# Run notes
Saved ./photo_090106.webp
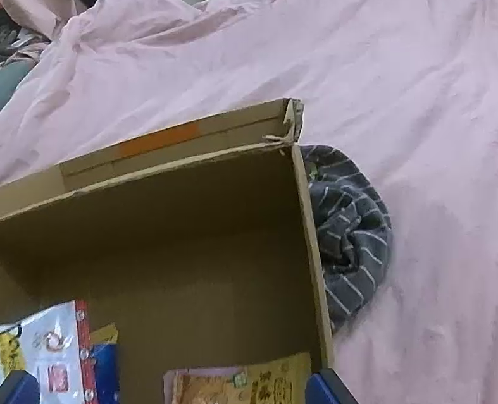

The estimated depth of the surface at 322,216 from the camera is 33.1 centimeters.
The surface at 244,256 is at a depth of 31.7 centimeters.
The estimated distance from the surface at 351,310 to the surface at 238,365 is 9.8 centimeters.
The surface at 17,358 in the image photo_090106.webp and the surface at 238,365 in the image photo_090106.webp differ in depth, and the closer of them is the surface at 17,358 in the image photo_090106.webp.
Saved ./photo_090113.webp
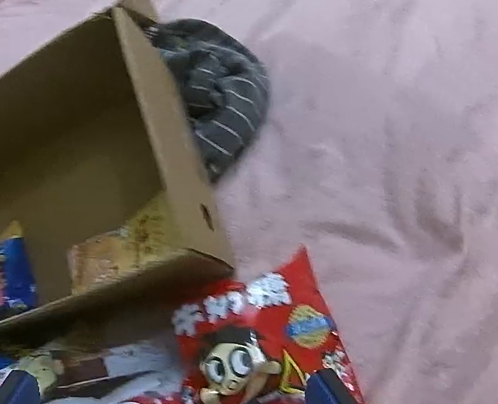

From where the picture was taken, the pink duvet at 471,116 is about 25.7 centimeters away.
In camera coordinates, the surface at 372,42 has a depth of 33.0 centimeters.
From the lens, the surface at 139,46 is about 24.0 centimeters away.
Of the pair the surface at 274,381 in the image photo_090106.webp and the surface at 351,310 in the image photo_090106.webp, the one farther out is the surface at 351,310 in the image photo_090106.webp.
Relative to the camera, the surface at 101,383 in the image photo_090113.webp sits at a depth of 19.8 centimeters.
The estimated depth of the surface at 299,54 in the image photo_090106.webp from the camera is 68.9 centimeters.
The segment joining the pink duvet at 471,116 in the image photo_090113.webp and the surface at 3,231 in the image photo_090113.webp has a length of 41.6 centimeters.
